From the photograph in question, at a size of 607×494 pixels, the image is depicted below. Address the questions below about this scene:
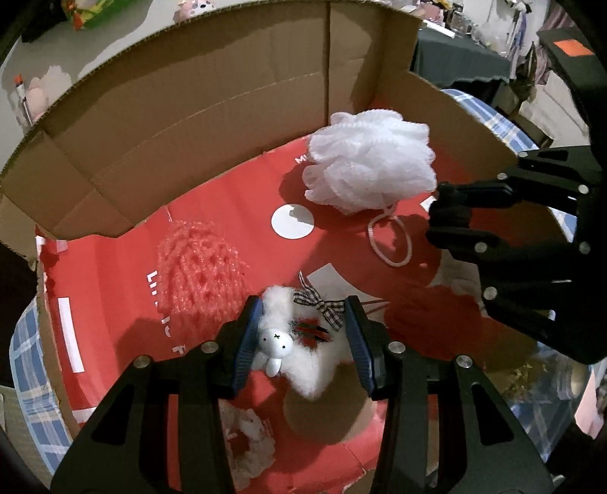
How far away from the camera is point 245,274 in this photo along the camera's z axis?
0.506 feet

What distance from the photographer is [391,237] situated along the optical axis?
0.544 feet

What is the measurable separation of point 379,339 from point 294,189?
135mm

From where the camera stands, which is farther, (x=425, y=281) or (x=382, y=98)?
(x=382, y=98)

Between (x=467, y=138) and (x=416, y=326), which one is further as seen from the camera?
(x=467, y=138)

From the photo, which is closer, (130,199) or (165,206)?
(130,199)

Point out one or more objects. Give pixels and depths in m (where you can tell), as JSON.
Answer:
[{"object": "white bath pouf", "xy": [368, 163], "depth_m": 0.126}, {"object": "open cardboard box", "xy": [182, 114], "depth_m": 0.129}, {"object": "cream scrunchie", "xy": [250, 437], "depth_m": 0.096}, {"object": "pink curly mesh puff", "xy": [201, 262]}, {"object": "fluffy white plush", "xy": [304, 361], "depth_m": 0.100}]

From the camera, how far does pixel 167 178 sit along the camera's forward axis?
16.3 cm

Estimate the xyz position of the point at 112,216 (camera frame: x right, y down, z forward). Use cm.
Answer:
(-16.0, -2.2, 15.0)

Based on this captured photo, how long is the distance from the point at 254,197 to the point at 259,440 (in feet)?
0.568

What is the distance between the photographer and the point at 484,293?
3.31 inches

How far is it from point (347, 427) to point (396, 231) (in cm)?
14.0

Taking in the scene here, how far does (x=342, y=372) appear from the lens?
0.118m

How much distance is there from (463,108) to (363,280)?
0.162m

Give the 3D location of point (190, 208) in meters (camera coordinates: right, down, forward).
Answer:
(-0.093, -0.029, 0.180)

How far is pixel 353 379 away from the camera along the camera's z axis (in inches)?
4.55

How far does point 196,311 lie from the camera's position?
0.102m

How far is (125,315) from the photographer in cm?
13.5
